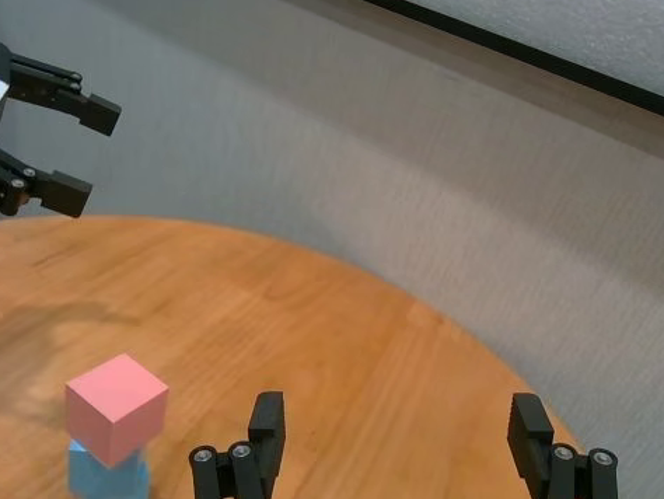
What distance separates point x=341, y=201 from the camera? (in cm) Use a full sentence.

From the lens, point x=341, y=201 is about 57.2 centimetres away.

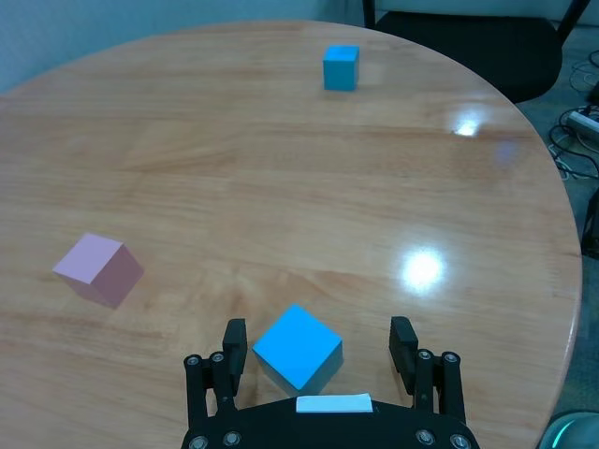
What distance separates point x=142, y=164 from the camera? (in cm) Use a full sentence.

From the lens, point x=142, y=164 is about 31.6 centimetres away.

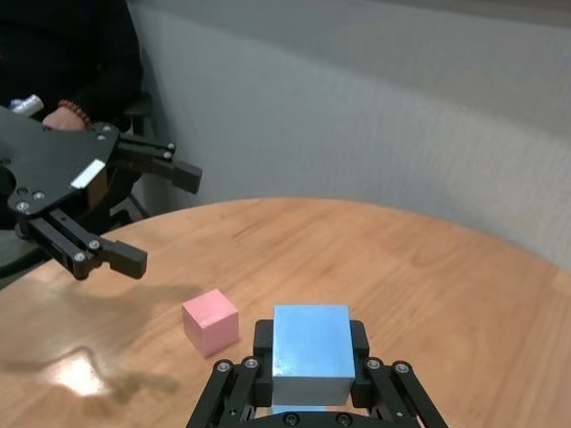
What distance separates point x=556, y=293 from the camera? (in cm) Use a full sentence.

From the lens, point x=556, y=293 is about 37.8 centimetres away.

